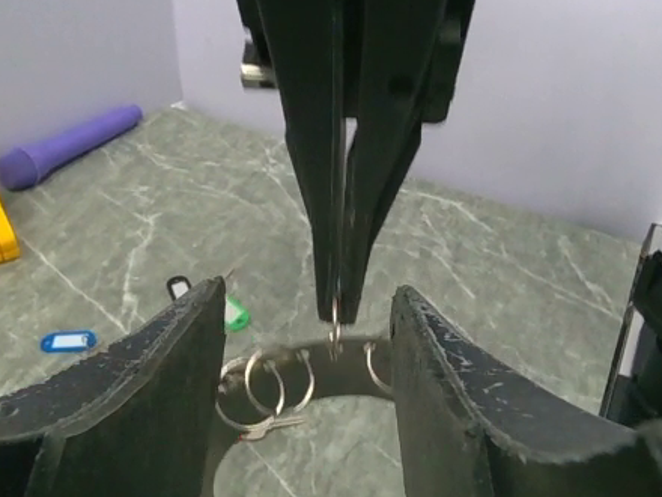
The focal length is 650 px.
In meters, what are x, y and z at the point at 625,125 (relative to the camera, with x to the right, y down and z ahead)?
(0.332, -0.139, 0.724)

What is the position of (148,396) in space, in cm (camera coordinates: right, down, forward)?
(-2.5, 2.0, 9.0)

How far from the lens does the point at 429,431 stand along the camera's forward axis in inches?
3.70

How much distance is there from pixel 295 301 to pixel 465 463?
1.902ft

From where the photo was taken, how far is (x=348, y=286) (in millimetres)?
210

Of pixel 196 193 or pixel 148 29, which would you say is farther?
pixel 148 29

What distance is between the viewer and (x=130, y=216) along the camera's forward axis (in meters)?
0.756

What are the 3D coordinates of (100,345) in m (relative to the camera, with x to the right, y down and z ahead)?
(-0.208, 0.087, 0.590)

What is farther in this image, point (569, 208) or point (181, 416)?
point (569, 208)

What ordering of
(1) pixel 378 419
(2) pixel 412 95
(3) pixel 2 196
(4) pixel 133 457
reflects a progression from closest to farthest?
(4) pixel 133 457 → (2) pixel 412 95 → (1) pixel 378 419 → (3) pixel 2 196

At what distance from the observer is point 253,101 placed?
3.174 feet

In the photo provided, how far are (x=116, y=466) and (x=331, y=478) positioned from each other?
0.436 metres

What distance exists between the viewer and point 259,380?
1.831ft

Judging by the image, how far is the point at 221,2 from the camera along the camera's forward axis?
90.1 cm

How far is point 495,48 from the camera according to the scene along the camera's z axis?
0.746 meters

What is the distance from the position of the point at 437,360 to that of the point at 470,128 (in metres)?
0.755

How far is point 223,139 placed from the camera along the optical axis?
91.7 centimetres

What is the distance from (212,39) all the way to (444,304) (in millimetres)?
548

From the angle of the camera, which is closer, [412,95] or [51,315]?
[412,95]

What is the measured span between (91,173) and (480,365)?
0.809m

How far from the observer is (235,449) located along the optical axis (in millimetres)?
508

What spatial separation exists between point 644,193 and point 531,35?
228 mm

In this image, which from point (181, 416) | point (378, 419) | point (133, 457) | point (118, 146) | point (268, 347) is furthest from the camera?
point (118, 146)
